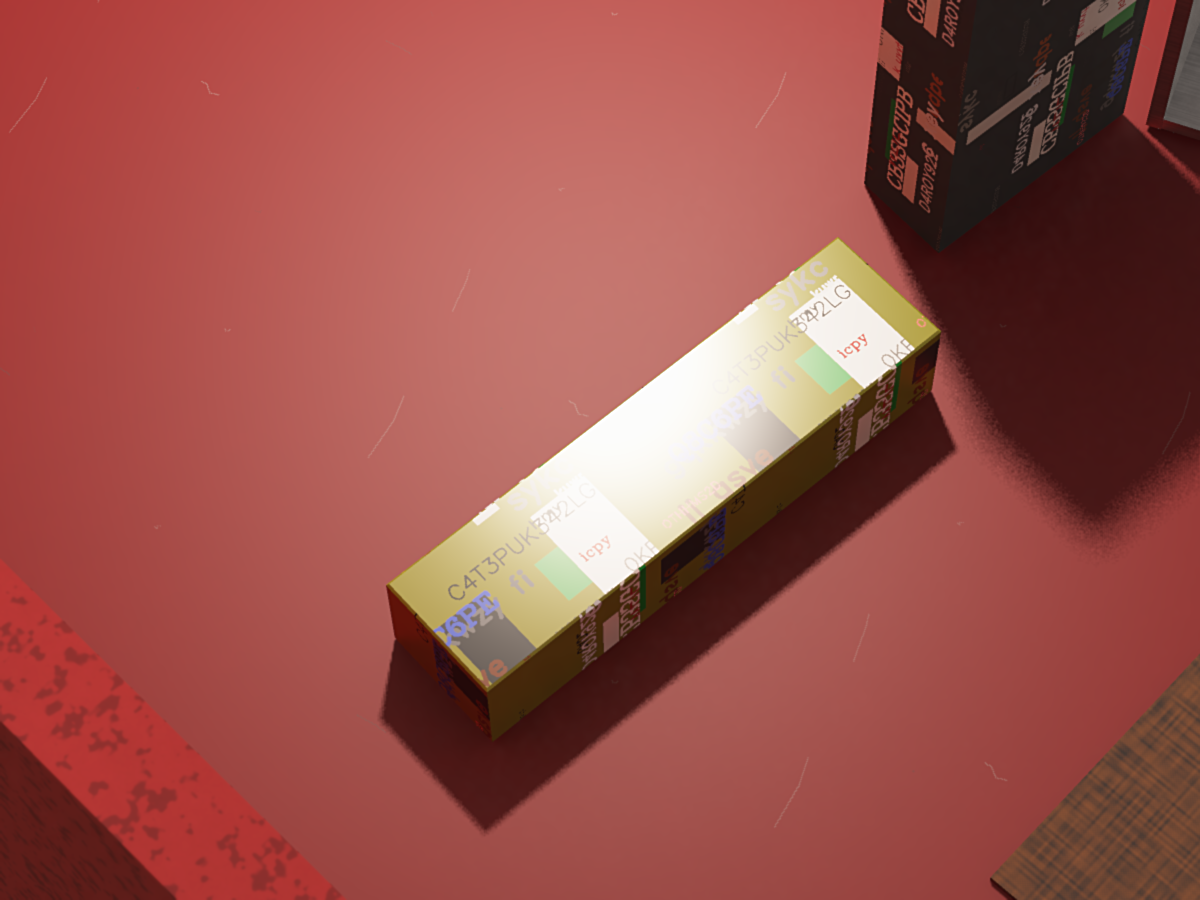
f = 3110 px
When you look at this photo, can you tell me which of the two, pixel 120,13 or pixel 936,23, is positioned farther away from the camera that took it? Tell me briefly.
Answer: Pixel 120,13 sits farther back.
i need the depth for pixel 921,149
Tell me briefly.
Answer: Pixel 921,149 sits about 1.012 metres away.
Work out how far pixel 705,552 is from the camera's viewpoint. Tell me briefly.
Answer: Its depth is about 0.979 metres.
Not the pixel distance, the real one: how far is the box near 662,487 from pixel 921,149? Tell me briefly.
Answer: It's about 0.147 metres.
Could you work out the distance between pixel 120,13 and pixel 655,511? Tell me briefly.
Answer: They're about 0.292 metres apart.
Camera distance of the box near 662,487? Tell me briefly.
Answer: 0.963 metres or so.
